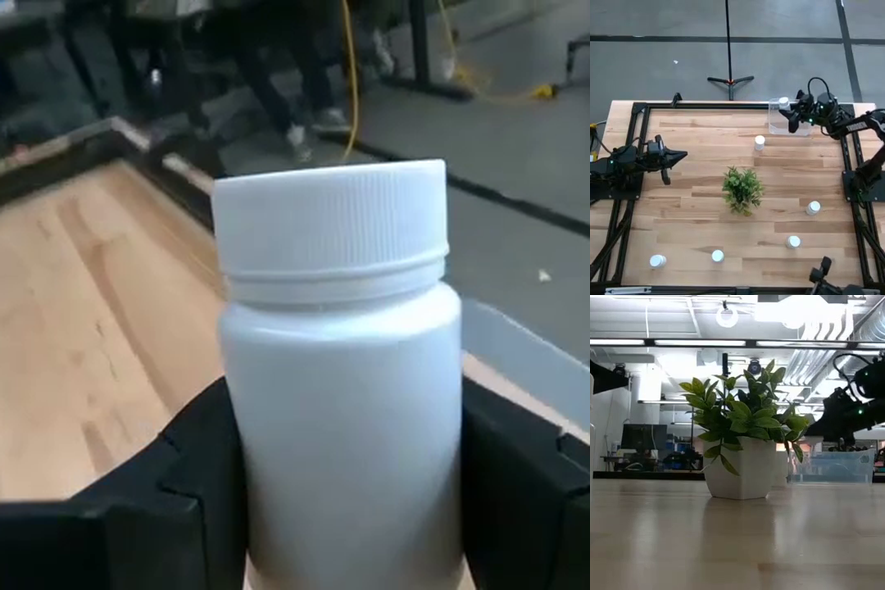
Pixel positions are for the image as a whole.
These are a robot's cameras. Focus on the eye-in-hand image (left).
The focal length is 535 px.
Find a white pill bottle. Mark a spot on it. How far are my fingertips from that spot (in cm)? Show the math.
Where the fingertips would meet: at (355, 388), depth ≈ 10.9 cm
White pill bottle: at (335, 328), depth ≈ 7.2 cm
Forward = object depth − fingertip depth = 7.2 − 10.9 = -3.7 cm
Right of the fingertips ≈ -0.6 cm
Down from the fingertips ≈ -1.4 cm
Straight-line distance = √(forward² + right² + down²) = √((-3.7)² + (-0.6)² + (-1.4)²) = 4.0 cm
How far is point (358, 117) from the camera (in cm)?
285.9
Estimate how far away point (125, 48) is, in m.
3.561
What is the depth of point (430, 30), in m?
3.123
